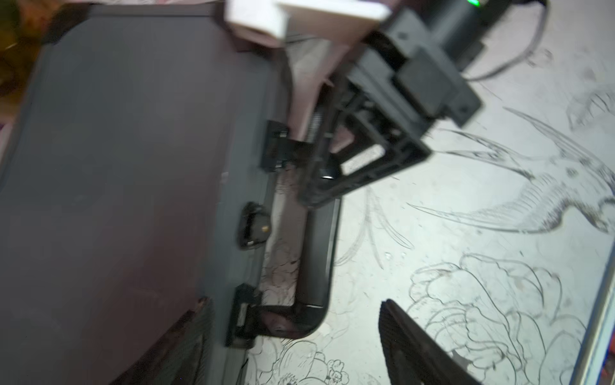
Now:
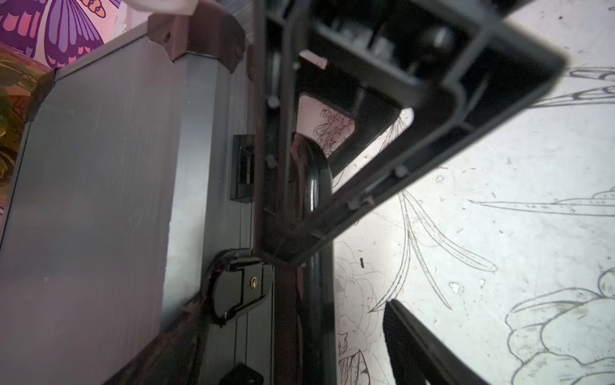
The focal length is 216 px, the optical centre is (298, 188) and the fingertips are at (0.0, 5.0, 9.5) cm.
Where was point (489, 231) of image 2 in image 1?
[414, 224]
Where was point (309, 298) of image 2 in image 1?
[312, 242]
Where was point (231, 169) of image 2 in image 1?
[262, 145]
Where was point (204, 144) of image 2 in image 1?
[252, 123]
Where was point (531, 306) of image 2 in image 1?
[426, 270]
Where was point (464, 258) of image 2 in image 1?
[397, 238]
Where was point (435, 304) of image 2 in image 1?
[373, 264]
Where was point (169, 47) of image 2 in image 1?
[235, 39]
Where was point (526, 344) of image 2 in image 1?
[419, 292]
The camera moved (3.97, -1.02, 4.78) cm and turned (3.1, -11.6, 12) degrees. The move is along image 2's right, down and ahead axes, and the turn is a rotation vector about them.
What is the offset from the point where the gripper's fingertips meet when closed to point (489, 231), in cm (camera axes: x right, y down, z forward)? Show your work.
Match in image 1: (414, 224)
Lens distortion: small
With the camera's turn undone = (414, 224) rotated by (-3.1, 11.6, -12) degrees = (487, 208)
Parallax in y = 208 − 231 = -23 px
Pixels from centre = 208 − 188 = 20 px
Depth = (focal length × move down − pixels from centre × move ahead) ÷ parallax = (216 × (-1.02) − 20 × 4.78) ÷ (-23) = (-220.32 − 95.6) ÷ (-23) = -315.92 ÷ (-23) = 13.7 cm
Right of the camera ≈ 12.2 cm
Down from the camera ≈ 2.5 cm
Offset = (right, down, depth) − fingertips = (12.2, 2.5, 13.7) − (0.0, 5.0, 9.5) = (12.2, -2.5, 4.2) cm
Between the fingers? no
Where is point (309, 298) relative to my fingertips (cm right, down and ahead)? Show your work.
Match in image 1: (312, 242)
Lens distortion: small
With the camera's turn undone = (312, 242) rotated by (-3.1, 11.6, -12) degrees = (370, 248)
Parallax in x = 370 − 309 = 61 px
Pixels from centre = 370 − 298 = 72 px
Depth = (focal length × move right − pixels from centre × move ahead) ÷ parallax = (216 × 3.97 − 72 × 4.78) ÷ 61 = (857.52 − 344.16) ÷ 61 = 513.36 ÷ 61 = 8.4 cm
Right of the camera ≈ 0.5 cm
Down from the camera ≈ 4.0 cm
Offset = (right, down, depth) − fingertips = (0.5, 4.0, 8.4) − (0.0, 5.0, 9.5) = (0.5, -1.0, -1.1) cm
Between the fingers? maybe
